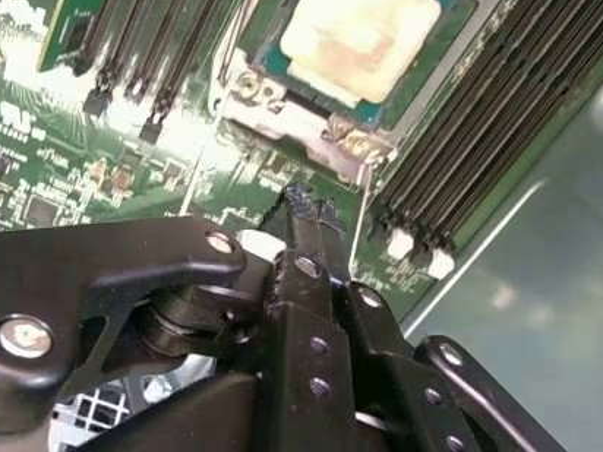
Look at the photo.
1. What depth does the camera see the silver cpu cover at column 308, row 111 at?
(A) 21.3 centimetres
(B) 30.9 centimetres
A
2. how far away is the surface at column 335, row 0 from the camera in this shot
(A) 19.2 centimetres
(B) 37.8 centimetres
A
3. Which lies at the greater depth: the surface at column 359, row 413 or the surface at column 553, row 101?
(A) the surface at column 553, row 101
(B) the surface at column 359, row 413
A
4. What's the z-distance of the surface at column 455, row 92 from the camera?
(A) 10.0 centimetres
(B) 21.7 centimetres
B
